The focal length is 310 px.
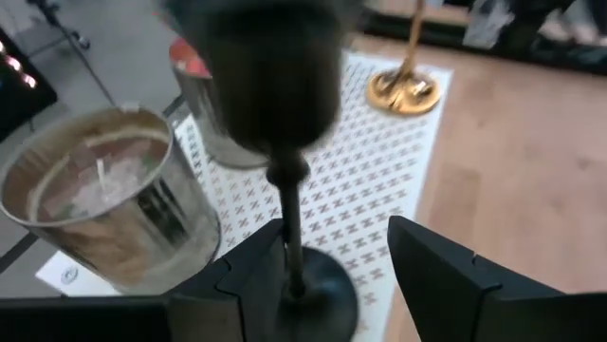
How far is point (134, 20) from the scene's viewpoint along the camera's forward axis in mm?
2518

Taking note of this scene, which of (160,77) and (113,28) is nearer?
(160,77)

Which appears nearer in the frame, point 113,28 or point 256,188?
point 256,188

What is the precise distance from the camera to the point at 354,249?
0.640ft

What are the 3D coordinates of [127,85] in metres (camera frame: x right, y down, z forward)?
(-1.130, -0.560, 1.928)

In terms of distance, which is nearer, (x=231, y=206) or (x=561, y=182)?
(x=231, y=206)

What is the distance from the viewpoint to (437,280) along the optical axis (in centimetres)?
7.3

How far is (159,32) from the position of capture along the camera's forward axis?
2.34 m

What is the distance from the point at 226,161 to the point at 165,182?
0.10m

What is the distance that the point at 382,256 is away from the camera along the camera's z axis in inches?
7.51

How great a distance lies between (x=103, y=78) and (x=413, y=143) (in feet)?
7.67

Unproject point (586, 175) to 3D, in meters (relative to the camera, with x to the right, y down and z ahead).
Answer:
(0.352, 0.002, 0.381)

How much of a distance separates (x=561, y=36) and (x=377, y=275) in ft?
1.98

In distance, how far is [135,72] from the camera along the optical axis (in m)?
2.02

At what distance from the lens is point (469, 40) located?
0.55 m

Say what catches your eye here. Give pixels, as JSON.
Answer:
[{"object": "black holder", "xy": [284, 142]}]

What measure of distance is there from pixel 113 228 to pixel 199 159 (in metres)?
0.13

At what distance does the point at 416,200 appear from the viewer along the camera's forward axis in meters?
0.21
